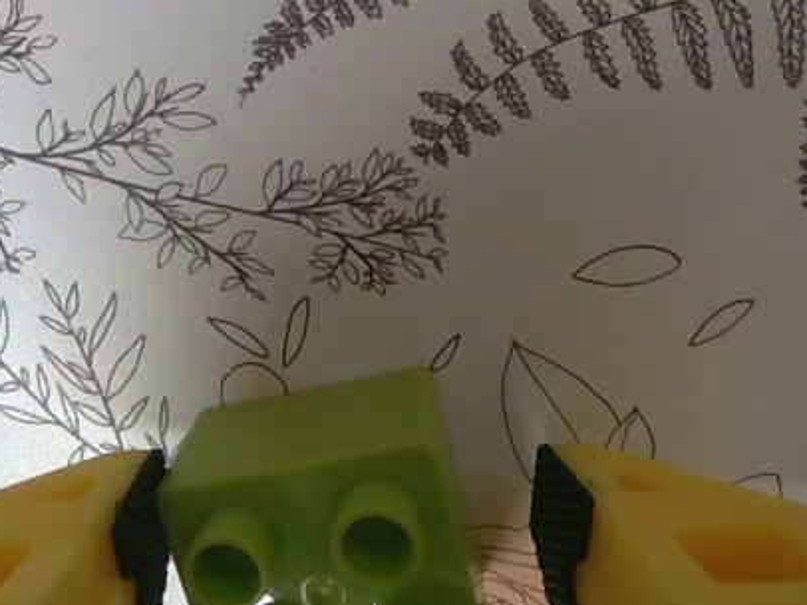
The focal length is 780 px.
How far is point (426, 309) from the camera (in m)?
0.097
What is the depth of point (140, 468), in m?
0.084
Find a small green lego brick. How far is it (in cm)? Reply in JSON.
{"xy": [319, 508], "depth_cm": 8.2}
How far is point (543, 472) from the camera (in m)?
0.089
